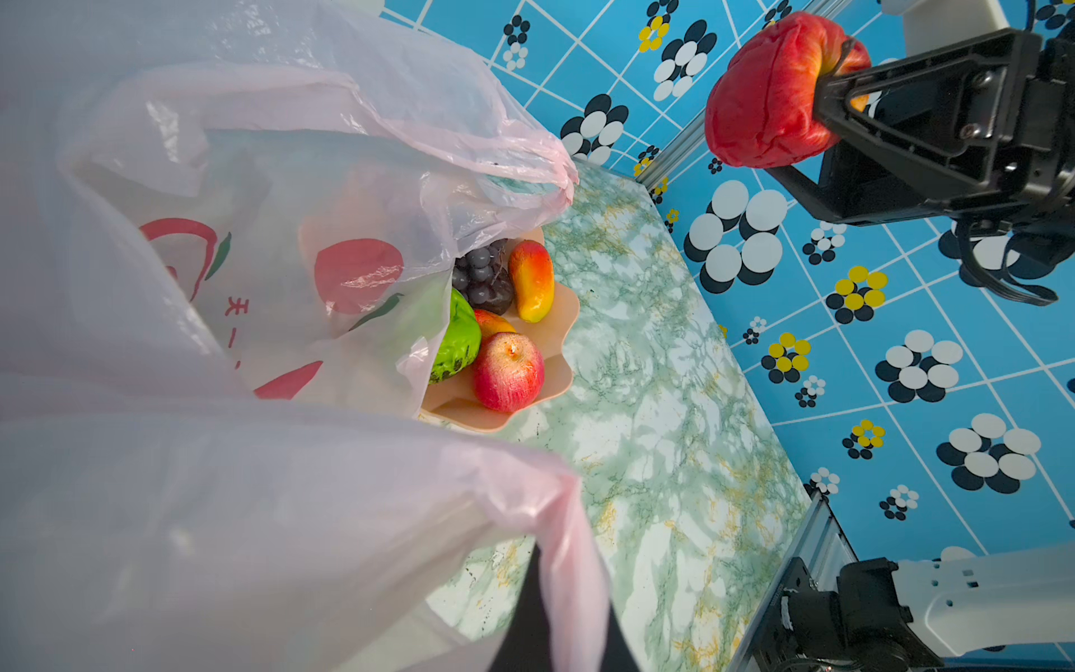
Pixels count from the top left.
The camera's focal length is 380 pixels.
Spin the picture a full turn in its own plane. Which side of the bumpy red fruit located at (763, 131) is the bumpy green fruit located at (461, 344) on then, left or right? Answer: left
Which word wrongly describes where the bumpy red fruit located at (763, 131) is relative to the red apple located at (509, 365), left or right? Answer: left
